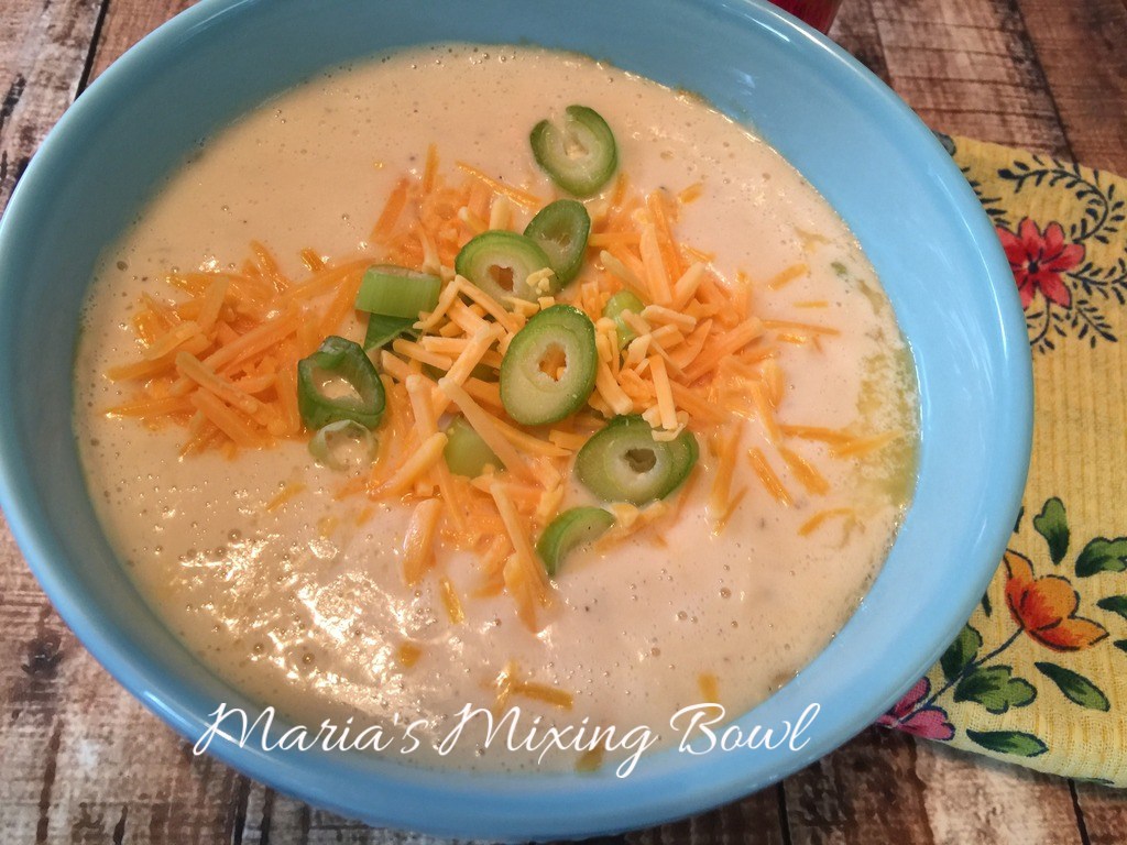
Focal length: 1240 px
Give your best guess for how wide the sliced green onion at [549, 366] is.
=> That'd be about 1.4 centimetres.
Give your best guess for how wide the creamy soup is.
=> That'd be about 13.0 centimetres.
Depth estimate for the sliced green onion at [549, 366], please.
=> It's roughly 18.9 centimetres from the lens.
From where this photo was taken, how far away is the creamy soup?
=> 18.2 centimetres, roughly.
